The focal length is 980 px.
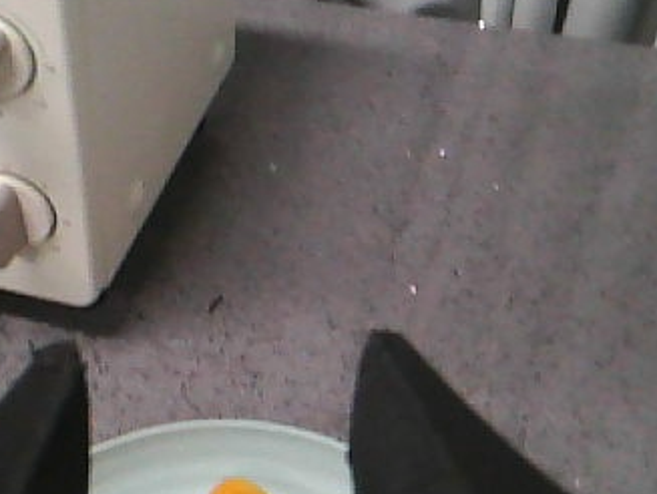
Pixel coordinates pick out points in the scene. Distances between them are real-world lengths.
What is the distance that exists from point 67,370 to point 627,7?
62.4cm

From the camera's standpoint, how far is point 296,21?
2.116 ft

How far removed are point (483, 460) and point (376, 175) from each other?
450 mm

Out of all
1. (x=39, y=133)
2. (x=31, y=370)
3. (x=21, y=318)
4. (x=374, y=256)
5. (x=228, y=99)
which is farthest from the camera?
(x=228, y=99)

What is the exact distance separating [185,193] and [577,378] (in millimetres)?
210

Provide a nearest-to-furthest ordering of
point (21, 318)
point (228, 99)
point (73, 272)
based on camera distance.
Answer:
point (73, 272) → point (21, 318) → point (228, 99)

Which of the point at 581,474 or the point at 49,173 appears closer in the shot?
the point at 49,173

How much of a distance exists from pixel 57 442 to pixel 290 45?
54.9cm

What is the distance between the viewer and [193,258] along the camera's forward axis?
479mm

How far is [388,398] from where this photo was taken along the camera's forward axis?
100mm

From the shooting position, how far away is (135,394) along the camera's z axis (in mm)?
417

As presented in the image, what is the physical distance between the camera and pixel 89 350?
432 millimetres

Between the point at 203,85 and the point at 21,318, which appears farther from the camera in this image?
the point at 203,85

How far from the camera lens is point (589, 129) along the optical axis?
0.577m

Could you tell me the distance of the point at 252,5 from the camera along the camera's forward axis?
658mm

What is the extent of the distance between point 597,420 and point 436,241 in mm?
116

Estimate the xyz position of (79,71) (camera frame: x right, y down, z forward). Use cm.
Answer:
(-8.7, -6.1, 33.3)

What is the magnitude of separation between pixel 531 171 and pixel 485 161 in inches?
0.97

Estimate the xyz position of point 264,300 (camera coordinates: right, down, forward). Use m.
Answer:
(-0.030, 0.025, 0.461)

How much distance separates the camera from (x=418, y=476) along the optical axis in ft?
0.299

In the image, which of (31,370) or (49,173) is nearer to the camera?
(31,370)

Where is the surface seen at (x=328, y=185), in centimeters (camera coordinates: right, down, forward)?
(0.0, -3.3, 52.5)

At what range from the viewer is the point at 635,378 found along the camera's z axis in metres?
0.448
